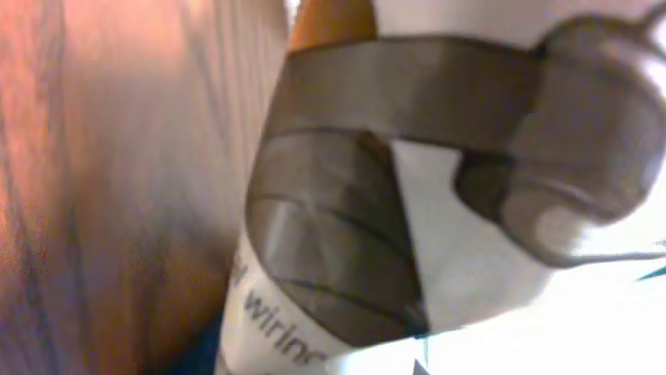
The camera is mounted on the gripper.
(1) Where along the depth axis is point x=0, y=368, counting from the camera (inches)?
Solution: Looks like 3.9 inches.
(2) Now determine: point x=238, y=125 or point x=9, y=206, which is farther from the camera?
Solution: Point x=238, y=125 is further.
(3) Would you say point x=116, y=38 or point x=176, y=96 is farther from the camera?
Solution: My answer is point x=176, y=96.
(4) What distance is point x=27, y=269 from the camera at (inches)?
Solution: I'd estimate 4.0 inches.
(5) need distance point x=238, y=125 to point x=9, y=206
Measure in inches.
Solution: About 3.8 inches.
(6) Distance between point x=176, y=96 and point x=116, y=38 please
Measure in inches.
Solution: Best guess: 1.1 inches.
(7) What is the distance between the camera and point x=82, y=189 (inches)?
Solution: Its depth is about 4.4 inches.
